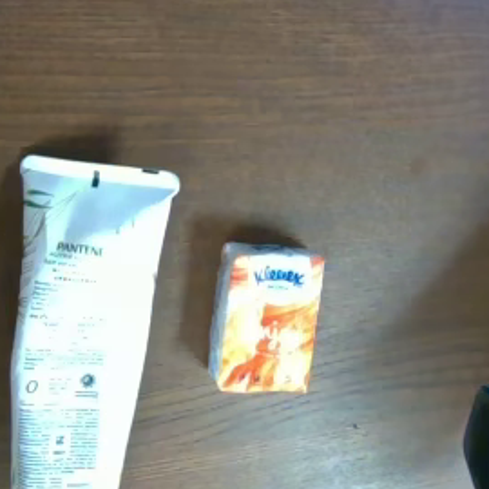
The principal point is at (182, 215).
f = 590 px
Relative to the camera, what is the 3D location of the white tube? Give three values in mm along the axes x right, y down, z forward.

-45, 57, 272

